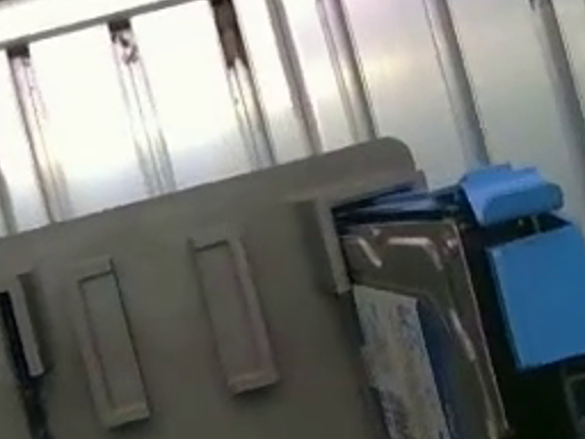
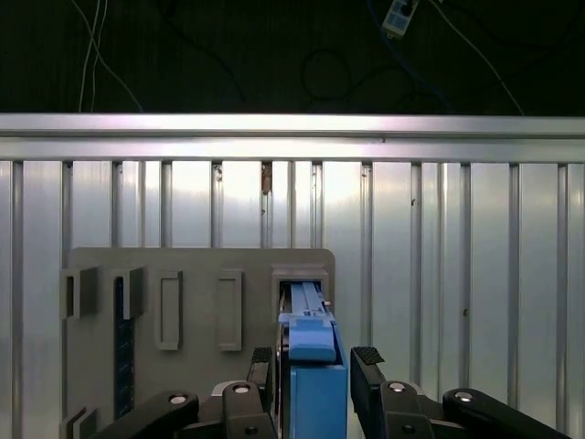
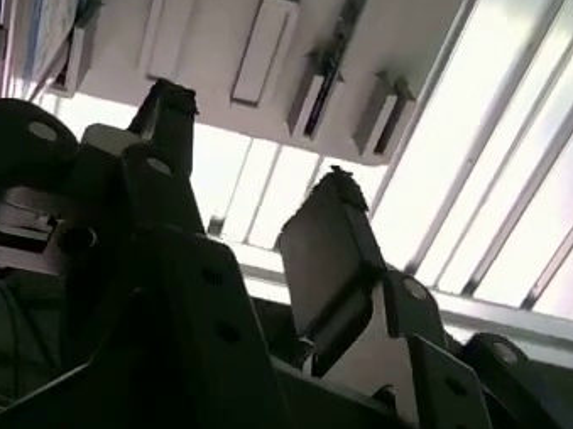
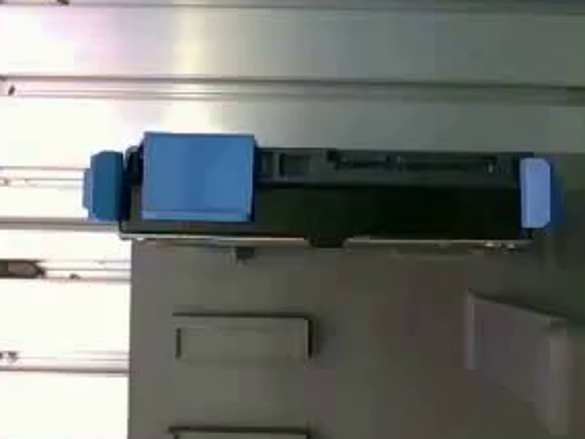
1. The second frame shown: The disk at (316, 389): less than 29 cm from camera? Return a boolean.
true
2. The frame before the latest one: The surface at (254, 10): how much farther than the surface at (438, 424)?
22.4 cm
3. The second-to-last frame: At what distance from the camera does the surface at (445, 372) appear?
9.9 cm
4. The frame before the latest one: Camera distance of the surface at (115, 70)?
32.1 cm
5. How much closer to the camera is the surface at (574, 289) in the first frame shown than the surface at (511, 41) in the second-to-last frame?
14.3 cm
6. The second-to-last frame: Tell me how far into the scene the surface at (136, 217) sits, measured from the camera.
9.6 cm
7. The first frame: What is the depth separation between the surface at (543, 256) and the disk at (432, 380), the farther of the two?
4.8 cm
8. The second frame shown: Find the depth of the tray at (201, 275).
28.0 cm
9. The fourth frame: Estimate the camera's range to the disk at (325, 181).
19.8 cm
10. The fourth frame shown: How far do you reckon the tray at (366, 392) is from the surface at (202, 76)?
15.3 cm
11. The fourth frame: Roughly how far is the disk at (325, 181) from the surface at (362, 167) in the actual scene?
1.0 cm
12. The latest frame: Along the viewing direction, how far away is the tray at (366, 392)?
34.2 cm
